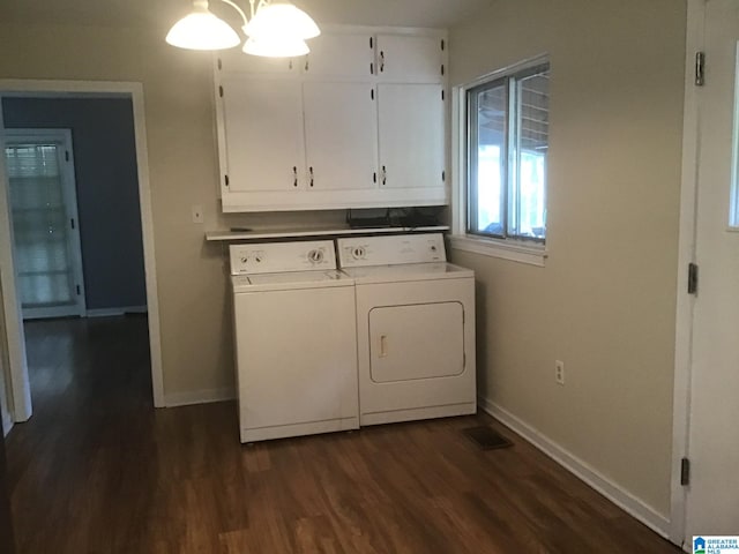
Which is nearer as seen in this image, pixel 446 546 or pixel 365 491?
pixel 446 546

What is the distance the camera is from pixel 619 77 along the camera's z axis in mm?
2496

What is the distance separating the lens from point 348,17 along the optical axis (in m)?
3.61

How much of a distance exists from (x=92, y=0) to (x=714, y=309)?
123 inches

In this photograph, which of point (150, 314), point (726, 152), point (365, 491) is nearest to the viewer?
point (726, 152)

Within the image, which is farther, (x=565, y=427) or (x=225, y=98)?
(x=225, y=98)

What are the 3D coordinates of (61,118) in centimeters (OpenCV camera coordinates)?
(-335, -173, 694)

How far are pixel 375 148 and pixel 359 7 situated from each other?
823 millimetres

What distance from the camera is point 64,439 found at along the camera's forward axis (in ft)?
11.7

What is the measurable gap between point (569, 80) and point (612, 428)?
4.99ft

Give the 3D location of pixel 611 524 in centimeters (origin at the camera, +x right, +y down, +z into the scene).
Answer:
(95, 97, 250)

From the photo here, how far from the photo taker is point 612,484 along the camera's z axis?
2.69m

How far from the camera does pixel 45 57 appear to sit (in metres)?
3.66

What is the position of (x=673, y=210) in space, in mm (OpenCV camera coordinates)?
(1079, -236, 2260)

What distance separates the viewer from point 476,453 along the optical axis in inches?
127

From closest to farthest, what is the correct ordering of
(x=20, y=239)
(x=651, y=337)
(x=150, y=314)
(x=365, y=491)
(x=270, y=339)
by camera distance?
1. (x=651, y=337)
2. (x=365, y=491)
3. (x=270, y=339)
4. (x=150, y=314)
5. (x=20, y=239)

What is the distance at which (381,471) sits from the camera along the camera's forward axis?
304 centimetres

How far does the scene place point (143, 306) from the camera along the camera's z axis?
24.1 ft

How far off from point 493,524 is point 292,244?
2.05 meters

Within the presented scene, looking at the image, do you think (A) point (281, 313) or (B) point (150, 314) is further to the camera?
(B) point (150, 314)

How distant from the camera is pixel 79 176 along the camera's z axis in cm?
707

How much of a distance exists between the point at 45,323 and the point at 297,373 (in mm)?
4602

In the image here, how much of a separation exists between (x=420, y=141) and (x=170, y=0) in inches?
64.3
